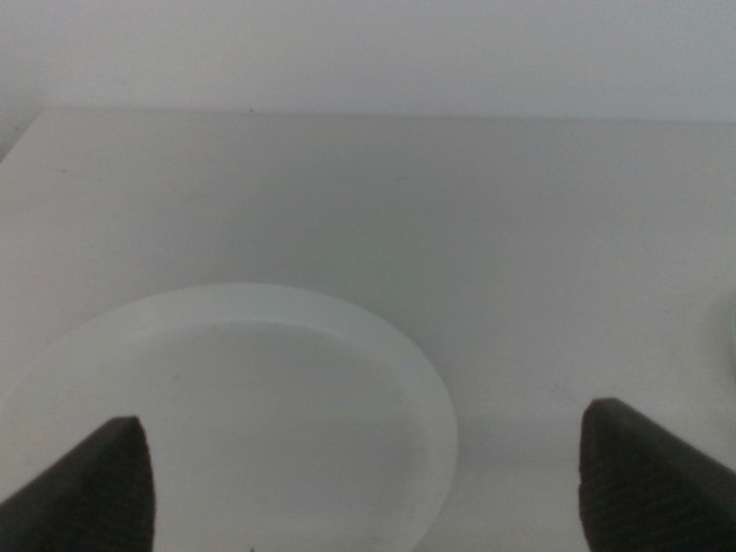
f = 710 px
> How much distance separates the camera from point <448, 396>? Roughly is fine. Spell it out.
Thirteen inches
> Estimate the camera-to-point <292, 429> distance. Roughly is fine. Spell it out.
Thirteen inches
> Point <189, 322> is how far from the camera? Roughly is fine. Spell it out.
Fifteen inches
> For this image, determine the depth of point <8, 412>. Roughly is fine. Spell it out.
Twelve inches
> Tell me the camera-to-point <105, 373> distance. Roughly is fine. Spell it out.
Thirteen inches
